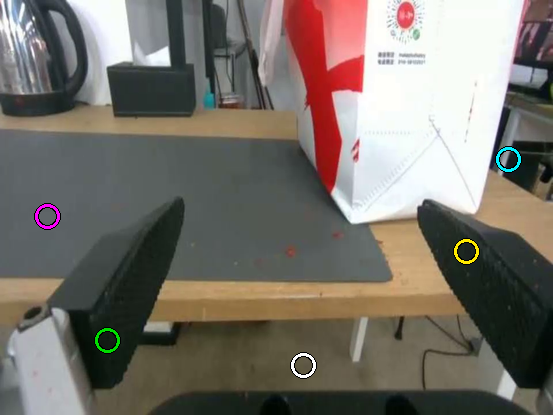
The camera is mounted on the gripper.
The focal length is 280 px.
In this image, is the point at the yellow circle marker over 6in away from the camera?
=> No.
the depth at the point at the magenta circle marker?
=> 12.7in.
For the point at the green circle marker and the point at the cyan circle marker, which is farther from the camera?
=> The point at the cyan circle marker.
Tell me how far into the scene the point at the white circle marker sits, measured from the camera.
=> 47.4in.
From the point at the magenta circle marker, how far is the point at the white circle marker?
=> 42.6in.
